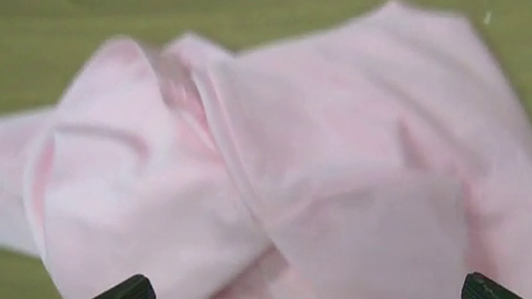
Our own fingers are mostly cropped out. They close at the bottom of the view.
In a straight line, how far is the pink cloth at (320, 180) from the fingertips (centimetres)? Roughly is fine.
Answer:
9 centimetres.
